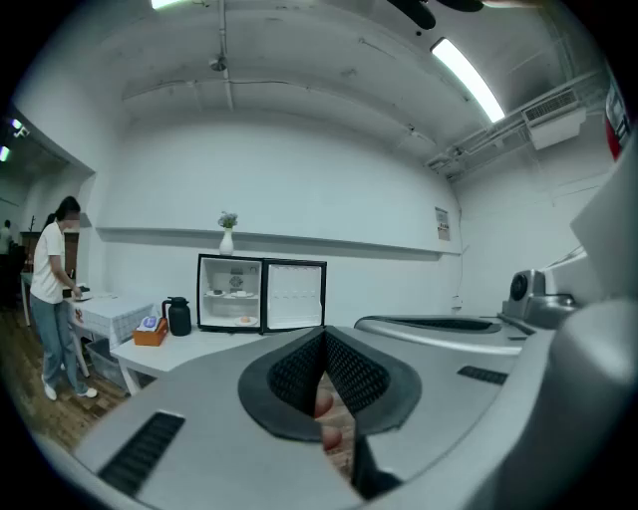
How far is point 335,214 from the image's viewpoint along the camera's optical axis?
1.56m

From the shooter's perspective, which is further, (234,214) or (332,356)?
(234,214)

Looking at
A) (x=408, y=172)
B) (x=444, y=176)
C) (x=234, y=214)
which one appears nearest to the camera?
(x=234, y=214)

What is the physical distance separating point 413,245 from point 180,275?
9.068 ft

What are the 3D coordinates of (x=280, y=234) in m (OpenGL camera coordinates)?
(-0.377, 0.177, -1.378)

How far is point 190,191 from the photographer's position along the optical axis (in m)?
1.15

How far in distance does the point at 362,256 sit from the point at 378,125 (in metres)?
1.88

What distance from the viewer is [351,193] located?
164.0 cm

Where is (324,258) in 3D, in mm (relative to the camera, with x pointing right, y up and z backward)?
(37, -53, -1565)

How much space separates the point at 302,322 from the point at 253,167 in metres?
1.51

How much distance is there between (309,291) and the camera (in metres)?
0.97

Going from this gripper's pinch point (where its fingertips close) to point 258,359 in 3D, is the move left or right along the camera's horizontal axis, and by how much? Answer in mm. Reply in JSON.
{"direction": "left", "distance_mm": 39}

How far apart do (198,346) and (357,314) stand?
57.92 inches

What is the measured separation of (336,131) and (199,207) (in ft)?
6.17

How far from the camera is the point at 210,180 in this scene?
1217 mm

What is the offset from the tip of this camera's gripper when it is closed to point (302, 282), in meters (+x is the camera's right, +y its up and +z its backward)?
(-0.126, -0.134, -0.845)

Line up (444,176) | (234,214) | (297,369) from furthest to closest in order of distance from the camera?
1. (444,176)
2. (234,214)
3. (297,369)

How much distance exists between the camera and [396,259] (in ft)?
6.03

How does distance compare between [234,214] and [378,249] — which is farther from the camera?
[378,249]

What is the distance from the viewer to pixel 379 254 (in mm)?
1766

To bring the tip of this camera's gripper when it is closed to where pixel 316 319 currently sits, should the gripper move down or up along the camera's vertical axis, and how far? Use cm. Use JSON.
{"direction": "down", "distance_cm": 36.8}

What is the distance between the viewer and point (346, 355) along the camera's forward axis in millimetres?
80

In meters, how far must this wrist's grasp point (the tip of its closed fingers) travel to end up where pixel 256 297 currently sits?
0.97

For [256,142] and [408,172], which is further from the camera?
[408,172]

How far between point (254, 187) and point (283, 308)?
1.17 meters

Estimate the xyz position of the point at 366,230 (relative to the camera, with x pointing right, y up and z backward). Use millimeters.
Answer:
(511, 258, -1647)

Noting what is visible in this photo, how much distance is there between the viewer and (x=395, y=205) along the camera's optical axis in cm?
182.6
